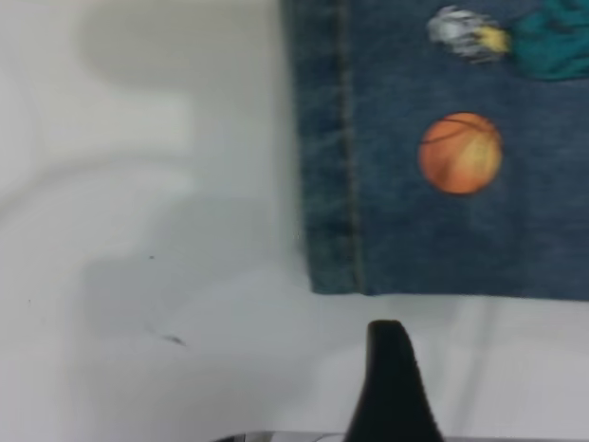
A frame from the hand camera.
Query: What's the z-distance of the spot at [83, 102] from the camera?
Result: about 21.3cm
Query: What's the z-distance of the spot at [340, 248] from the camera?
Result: about 21.9cm
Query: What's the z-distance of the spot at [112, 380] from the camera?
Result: about 23.1cm
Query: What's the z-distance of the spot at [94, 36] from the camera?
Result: about 21.0cm
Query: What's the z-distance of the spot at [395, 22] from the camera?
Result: about 20.9cm
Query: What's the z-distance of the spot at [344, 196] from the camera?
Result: about 21.5cm
